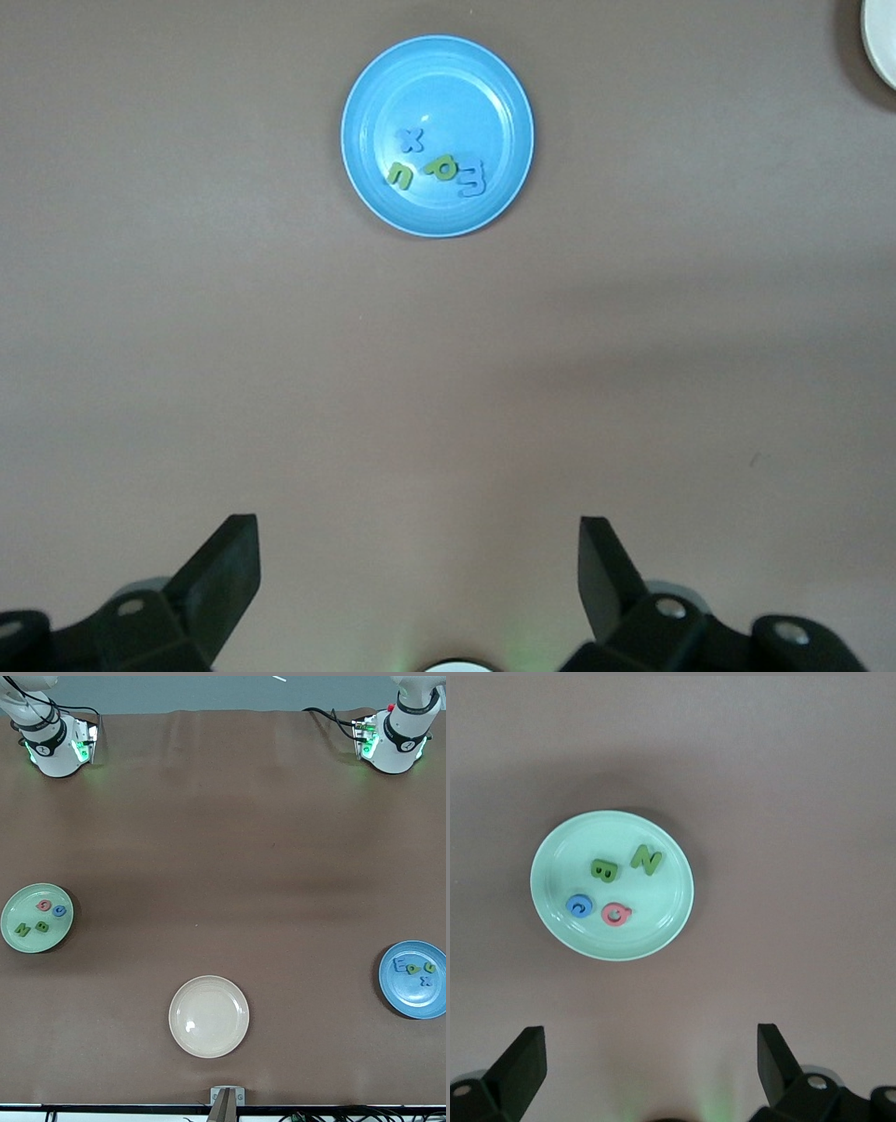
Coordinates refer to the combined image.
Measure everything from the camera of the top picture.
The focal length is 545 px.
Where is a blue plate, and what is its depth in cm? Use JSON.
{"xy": [371, 98], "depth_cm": 56.1}
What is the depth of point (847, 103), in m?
0.571
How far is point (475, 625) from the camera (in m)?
0.691
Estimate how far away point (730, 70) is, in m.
0.565
